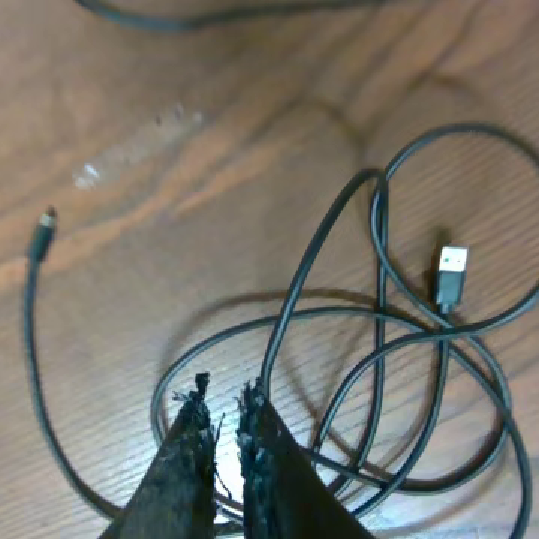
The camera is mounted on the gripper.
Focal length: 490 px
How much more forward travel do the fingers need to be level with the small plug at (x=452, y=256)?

roughly 15.3 cm

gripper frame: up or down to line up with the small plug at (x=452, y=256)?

down

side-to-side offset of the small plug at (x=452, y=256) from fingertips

right: 12.0 cm

